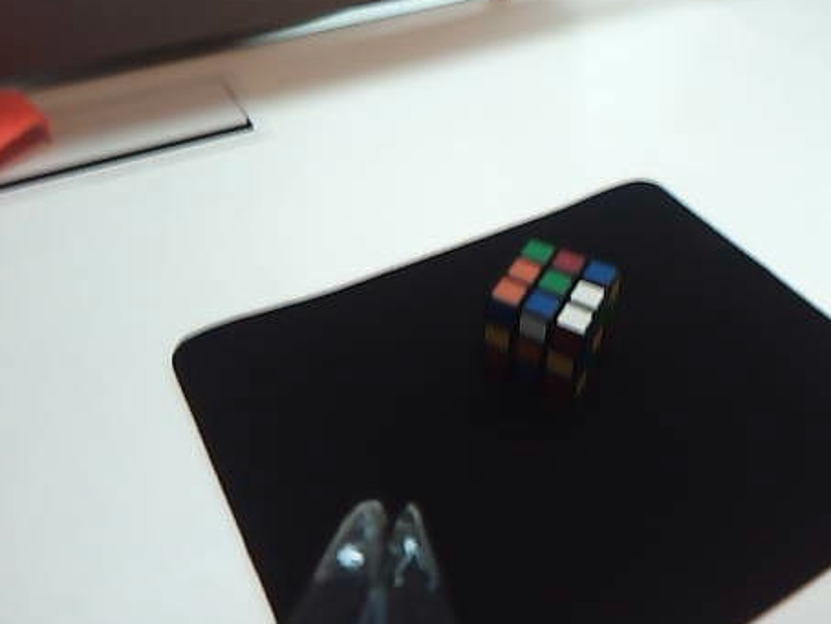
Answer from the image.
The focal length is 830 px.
In the direction the gripper is pointing, how far off is the cube at [550, 308]?
=> 293mm
Relative to my gripper, is the cube at [550, 308] on the left or the right?
=> Right
